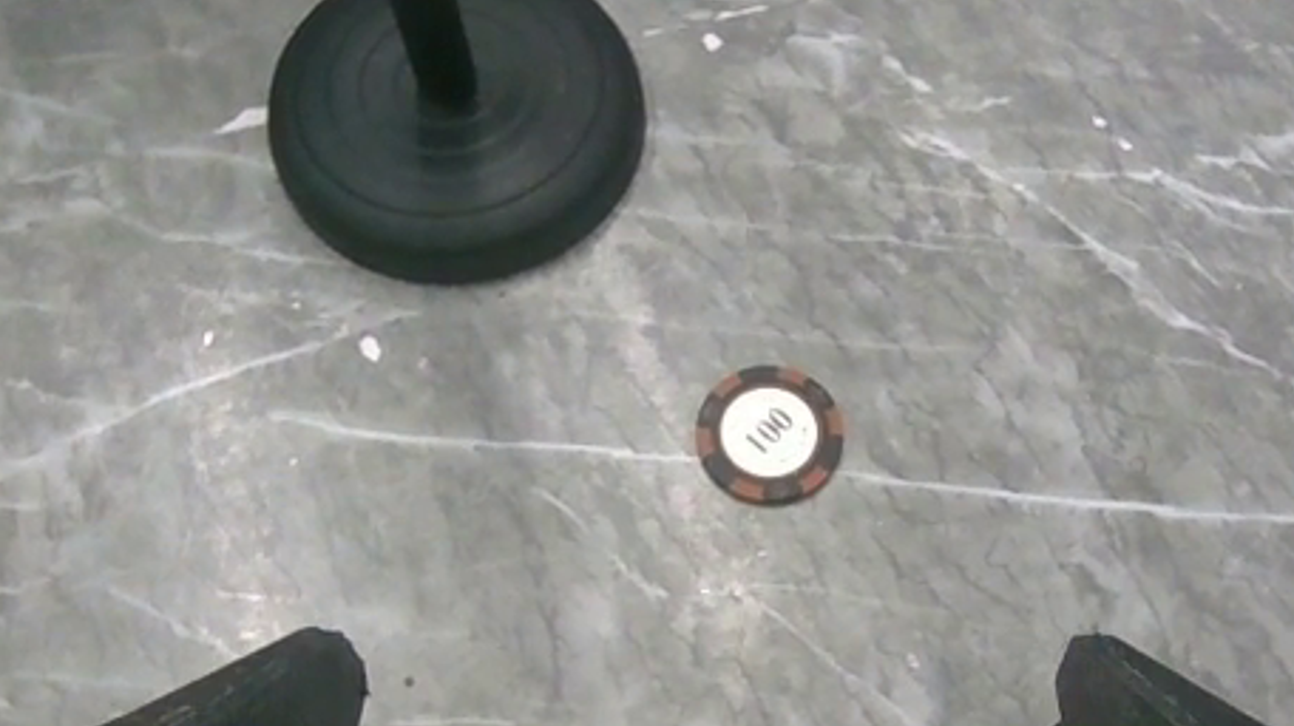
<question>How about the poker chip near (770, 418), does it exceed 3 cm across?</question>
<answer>Yes</answer>
